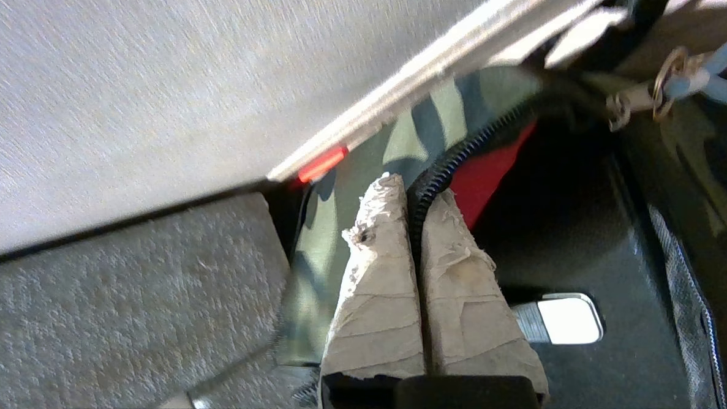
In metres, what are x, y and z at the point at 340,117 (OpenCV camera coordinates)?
(-0.025, -0.097, 0.445)

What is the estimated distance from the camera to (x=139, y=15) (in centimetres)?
15.4

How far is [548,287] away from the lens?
8.33 inches

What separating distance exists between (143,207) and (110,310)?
14.6cm

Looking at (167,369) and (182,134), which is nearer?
(182,134)

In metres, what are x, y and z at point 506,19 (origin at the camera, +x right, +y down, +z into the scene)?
(0.102, -0.131, 0.279)

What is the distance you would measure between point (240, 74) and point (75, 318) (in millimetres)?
467

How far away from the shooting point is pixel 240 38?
0.20 metres

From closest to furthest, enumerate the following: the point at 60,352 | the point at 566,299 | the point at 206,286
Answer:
1. the point at 566,299
2. the point at 60,352
3. the point at 206,286

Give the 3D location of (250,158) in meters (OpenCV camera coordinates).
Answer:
(-0.135, -0.055, 0.480)

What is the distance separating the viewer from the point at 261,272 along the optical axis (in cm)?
64.7

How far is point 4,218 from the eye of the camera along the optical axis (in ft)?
1.15

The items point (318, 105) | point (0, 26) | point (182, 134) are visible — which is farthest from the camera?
point (318, 105)

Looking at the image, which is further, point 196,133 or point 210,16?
point 196,133

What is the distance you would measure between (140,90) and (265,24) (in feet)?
0.26

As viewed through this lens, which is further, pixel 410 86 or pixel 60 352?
pixel 60 352

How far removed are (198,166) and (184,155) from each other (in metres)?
0.06

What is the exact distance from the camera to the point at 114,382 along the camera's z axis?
1.716 ft

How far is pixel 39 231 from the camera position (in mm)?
447

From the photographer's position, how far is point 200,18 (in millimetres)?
169

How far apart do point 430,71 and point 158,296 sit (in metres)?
0.48

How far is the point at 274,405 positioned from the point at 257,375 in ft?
0.23

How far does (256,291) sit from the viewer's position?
637 mm
